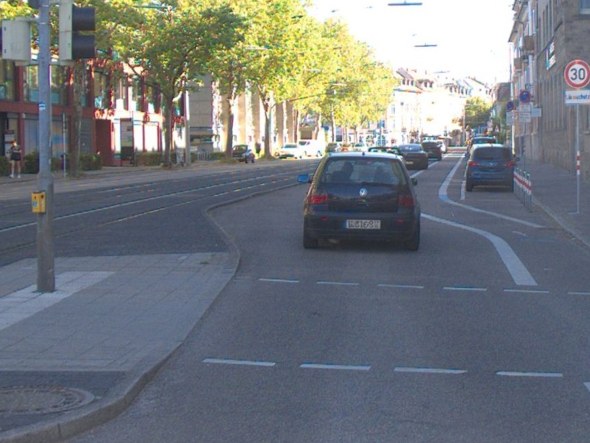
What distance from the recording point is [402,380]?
7438 millimetres

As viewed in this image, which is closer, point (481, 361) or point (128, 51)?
point (481, 361)

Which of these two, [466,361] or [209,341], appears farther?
[209,341]

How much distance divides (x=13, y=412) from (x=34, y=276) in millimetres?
6557

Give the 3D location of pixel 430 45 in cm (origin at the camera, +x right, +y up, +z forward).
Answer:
(958, 1186, 7694)

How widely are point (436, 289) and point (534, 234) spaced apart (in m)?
7.94

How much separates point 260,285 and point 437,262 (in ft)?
10.9

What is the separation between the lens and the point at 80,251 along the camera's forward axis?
1556 centimetres

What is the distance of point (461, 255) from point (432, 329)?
619cm

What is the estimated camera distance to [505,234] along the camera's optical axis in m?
19.3

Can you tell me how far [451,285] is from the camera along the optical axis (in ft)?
40.1

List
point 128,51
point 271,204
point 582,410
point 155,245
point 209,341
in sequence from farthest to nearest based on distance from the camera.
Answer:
1. point 128,51
2. point 271,204
3. point 155,245
4. point 209,341
5. point 582,410

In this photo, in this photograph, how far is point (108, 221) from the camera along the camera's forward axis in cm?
2160

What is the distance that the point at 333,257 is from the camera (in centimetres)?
1503

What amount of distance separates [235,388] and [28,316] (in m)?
3.36

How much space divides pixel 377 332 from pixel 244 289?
2.89m

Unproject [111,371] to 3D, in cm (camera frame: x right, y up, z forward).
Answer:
(-119, -93, 749)

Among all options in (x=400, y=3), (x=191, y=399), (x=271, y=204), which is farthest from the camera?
(x=400, y=3)

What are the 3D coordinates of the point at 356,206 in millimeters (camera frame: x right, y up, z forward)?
(838, 189, 15102)

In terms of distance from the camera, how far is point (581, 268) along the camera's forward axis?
14.0 meters

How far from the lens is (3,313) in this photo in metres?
10.2

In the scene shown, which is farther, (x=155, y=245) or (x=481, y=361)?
(x=155, y=245)

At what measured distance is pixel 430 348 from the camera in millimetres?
8645
